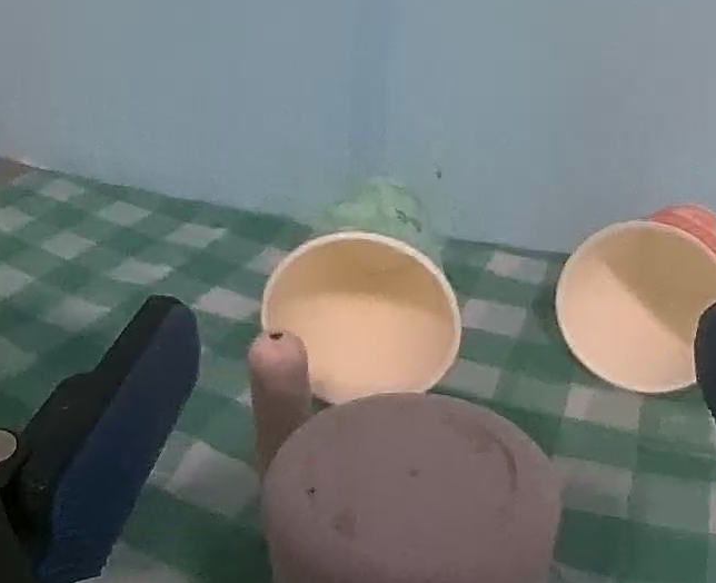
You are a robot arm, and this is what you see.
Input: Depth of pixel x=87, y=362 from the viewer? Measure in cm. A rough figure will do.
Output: Pixel x=87, y=362 sits about 33 centimeters away.
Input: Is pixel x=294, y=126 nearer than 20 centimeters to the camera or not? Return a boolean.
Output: false
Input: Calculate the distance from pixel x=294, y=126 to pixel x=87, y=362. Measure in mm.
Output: Roughly 213 millimeters.
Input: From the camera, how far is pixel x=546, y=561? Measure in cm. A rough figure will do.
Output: It's 14 centimeters away.
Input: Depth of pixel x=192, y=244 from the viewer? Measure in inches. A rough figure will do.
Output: 17 inches or so.
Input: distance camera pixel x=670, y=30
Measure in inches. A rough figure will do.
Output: Looks like 13 inches.
